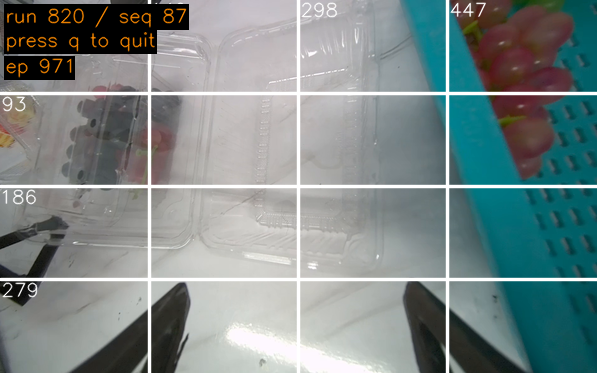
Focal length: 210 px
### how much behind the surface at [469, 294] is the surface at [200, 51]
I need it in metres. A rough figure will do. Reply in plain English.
Something like 0.12 m.

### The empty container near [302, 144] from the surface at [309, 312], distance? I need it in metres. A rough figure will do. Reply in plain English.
That's roughly 0.14 m.

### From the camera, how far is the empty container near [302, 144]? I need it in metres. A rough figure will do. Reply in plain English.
Around 0.20 m.

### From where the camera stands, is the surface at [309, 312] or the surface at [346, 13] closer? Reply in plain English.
It's the surface at [309, 312].

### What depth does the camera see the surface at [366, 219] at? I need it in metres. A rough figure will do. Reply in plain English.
I'd say 0.18 m.

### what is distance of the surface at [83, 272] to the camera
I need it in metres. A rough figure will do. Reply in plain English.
0.28 m from the camera.

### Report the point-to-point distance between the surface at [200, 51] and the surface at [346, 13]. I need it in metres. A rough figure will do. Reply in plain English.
Roughly 0.19 m.

